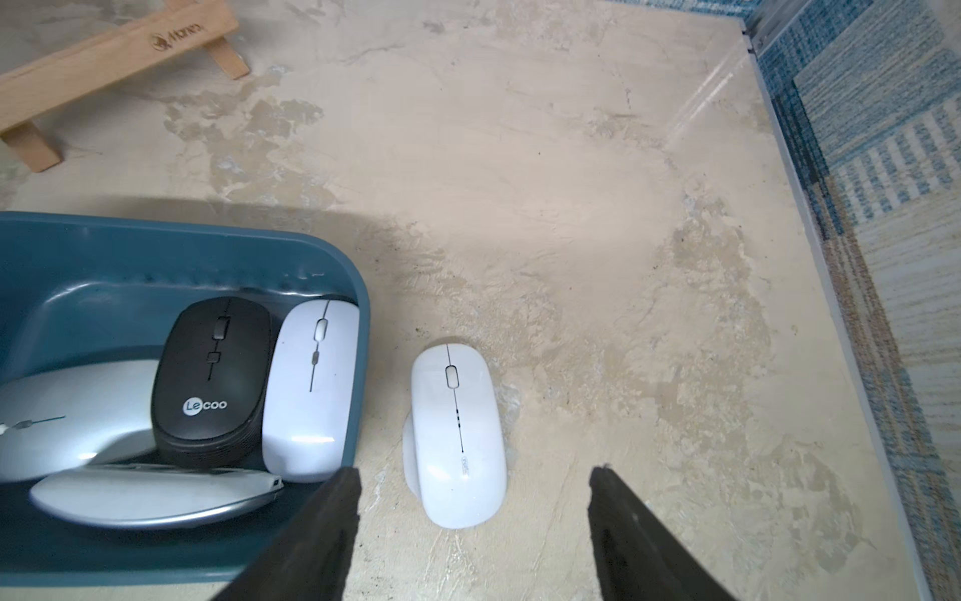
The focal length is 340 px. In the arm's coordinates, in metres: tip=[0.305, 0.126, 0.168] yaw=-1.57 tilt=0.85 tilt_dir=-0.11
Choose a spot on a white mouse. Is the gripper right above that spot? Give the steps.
White mouse: at (75, 414)
Spot straight below the gripper: (452, 463)
Gap right in the image ~ -0.227 m
Gap up in the image ~ 0.024 m
Image right, in the arm's axes = (cos(yaw), sin(yaw)) = (cos(-1.57), sin(-1.57)) = (0.001, -1.000)
Image up, in the arm's axes = (-sin(yaw), cos(yaw)) = (1.000, 0.001)
Move = gap right * image right + gap up * image up = -0.227 * (0.001, -1.000) + 0.024 * (1.000, 0.001) = (0.024, 0.227) m
New position = tip + move = (0.305, 0.126) + (0.024, 0.227) = (0.329, 0.353) m
Length of the move = sqrt(0.024**2 + 0.227**2) = 0.228 m
Lined up (within 0.02 m)? 0.228 >= 0.02, so no
